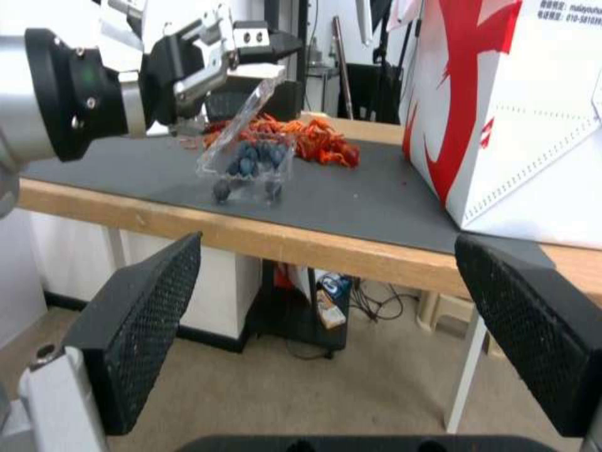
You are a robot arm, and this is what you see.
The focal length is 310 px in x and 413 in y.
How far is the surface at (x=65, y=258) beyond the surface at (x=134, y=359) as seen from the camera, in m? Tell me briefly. Close to 1.27 m.
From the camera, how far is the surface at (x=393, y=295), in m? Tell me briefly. Looks like 1.62 m.
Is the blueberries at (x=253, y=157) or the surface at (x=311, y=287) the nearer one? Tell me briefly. The nearer one is the blueberries at (x=253, y=157).
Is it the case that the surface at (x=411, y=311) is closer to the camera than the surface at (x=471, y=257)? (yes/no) no
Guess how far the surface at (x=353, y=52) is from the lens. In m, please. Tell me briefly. 2.76 m from the camera.
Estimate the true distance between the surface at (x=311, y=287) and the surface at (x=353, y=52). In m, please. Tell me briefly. My estimate is 2.06 m.
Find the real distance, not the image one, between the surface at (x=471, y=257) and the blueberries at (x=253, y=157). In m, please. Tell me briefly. Somewhere around 0.38 m.
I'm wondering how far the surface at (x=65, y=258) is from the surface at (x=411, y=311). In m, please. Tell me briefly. Straight line: 1.63 m.
